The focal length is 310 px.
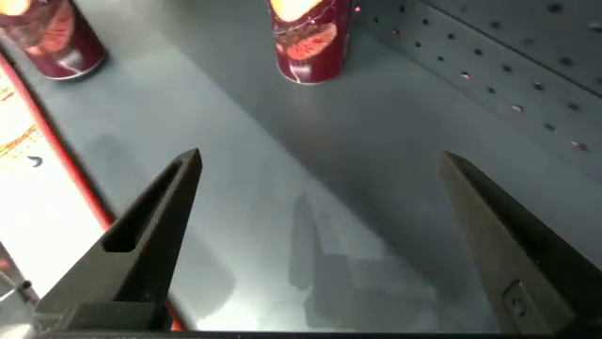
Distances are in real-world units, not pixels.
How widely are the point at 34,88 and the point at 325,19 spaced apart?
313mm

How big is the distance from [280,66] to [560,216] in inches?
10.70

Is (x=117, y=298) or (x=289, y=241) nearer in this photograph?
(x=117, y=298)

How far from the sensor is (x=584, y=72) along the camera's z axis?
0.695 feet

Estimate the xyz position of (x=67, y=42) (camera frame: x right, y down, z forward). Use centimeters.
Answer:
(-21.6, -11.7, 28.3)

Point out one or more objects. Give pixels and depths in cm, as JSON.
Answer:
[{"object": "held can", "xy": [52, 42], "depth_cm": 27.7}, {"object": "standing can", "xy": [308, 42], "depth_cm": 25.2}]

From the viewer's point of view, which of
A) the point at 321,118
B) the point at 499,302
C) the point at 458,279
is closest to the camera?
the point at 499,302

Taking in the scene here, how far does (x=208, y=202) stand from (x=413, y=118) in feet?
0.655

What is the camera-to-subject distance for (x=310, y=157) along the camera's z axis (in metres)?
0.273

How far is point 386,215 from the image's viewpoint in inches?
9.76

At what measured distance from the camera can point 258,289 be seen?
0.743 feet

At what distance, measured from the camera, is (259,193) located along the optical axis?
10.22 inches

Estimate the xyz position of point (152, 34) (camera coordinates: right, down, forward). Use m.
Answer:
(-0.163, -0.150, 0.341)

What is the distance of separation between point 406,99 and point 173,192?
10.12 inches

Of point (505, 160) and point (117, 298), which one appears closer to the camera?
point (117, 298)

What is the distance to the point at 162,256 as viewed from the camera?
0.087 m

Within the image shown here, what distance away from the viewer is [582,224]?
24.2cm

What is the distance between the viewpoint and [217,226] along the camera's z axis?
0.814ft
